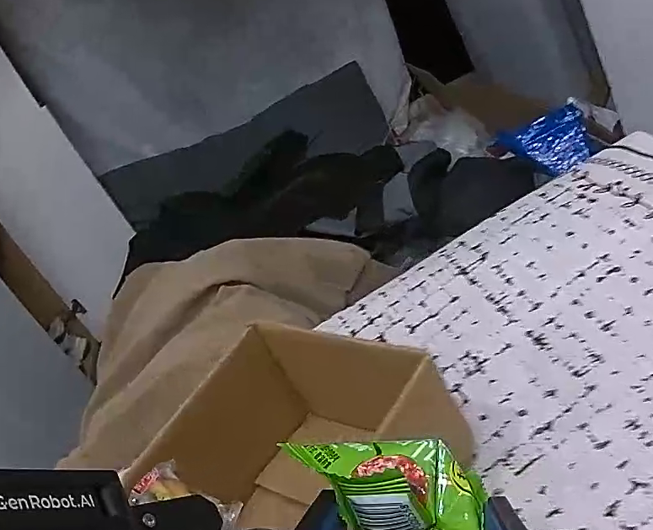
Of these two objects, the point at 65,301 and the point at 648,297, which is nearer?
the point at 648,297

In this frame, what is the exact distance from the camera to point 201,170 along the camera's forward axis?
6.049ft

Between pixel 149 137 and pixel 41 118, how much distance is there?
0.347 meters

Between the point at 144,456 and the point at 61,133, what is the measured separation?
1504 millimetres

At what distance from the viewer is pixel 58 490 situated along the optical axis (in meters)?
0.128

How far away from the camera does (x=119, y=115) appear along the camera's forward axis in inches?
69.75

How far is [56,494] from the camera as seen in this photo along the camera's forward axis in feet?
0.417

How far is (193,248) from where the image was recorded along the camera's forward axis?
4.989ft

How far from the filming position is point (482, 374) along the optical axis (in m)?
0.413

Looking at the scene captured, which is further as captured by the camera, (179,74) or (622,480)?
(179,74)

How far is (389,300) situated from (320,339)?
0.160 metres

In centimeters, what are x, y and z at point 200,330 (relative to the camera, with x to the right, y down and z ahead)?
(-16.0, 8.0, 78.1)

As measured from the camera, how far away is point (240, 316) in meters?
0.802

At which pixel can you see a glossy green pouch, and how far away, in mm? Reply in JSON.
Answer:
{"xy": [406, 509], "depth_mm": 125}

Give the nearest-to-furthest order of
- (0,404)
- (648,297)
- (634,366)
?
(634,366) → (648,297) → (0,404)

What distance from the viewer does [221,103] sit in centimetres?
185.1

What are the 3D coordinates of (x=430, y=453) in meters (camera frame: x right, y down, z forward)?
(0.022, 0.040, 0.128)

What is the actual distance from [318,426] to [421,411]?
0.145m
